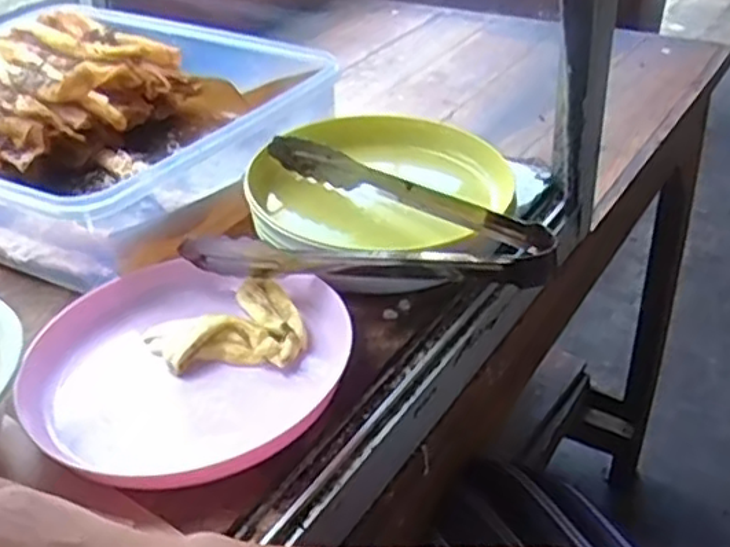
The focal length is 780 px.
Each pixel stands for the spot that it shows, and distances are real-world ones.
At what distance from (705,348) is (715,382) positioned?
110mm

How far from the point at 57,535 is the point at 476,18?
3.137 feet

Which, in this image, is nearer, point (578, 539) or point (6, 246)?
point (578, 539)

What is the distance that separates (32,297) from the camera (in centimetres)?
53.2

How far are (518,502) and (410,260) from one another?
184 mm

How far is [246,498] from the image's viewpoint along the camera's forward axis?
1.224ft

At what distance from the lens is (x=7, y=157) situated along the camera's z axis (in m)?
0.609

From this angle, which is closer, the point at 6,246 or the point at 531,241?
the point at 531,241

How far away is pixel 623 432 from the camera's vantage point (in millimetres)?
1265

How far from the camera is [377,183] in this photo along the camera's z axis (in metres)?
0.521

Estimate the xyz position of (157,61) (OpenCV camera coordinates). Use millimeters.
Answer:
(-192, -197, 724)

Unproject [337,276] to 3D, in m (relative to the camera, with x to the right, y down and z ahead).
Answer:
(-0.017, 0.002, 0.469)

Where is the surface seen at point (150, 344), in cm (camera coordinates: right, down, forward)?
(-12.8, 4.2, 46.5)

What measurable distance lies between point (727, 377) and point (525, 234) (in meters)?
1.296

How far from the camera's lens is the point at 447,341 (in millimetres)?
463

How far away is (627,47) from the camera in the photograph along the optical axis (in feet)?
3.213

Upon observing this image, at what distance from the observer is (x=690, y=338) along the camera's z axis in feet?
5.499

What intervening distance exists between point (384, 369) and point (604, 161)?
388 millimetres

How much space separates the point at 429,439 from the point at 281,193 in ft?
0.723

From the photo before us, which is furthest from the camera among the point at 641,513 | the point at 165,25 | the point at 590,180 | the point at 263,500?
the point at 641,513

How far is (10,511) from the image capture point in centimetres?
29.7

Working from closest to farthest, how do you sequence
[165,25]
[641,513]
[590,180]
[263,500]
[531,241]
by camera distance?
[263,500], [531,241], [590,180], [165,25], [641,513]

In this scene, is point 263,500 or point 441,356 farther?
point 441,356
